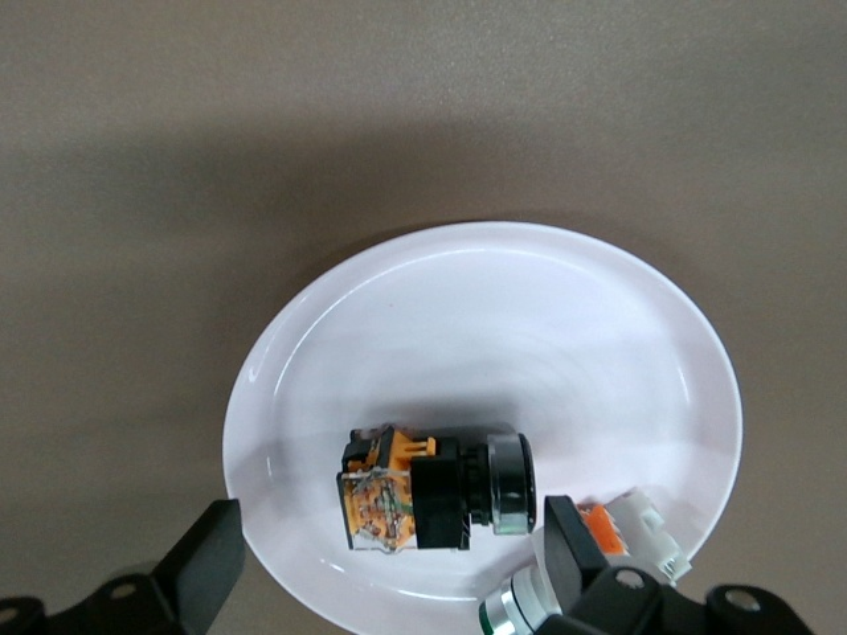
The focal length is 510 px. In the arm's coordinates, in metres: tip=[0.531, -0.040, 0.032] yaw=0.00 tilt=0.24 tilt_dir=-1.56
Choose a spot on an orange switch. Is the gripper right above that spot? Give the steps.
Orange switch: pixel (430, 486)
Where the gripper would land: (394, 483)
Gap right in the image ≈ 0.013 m
Gap up in the image ≈ -0.001 m
Image right, in the arm's axes = (cos(yaw), sin(yaw)) = (cos(0.00), sin(0.00)) = (1.000, 0.000)
Image up, in the arm's axes = (-sin(yaw), cos(yaw)) = (0.000, 1.000)
Move = gap right × image right + gap up × image up = 0.013 × (1.000, 0.000) + (-0.001) × (0.000, 1.000) = (0.013, -0.001) m
Goal = tip + move = (0.531, -0.040) + (0.013, -0.001) = (0.544, -0.041) m
Length of the move = √(0.013² + (-0.001)²) = 0.013 m
Lined up (within 0.02 m)? 0.013 < 0.02, so yes
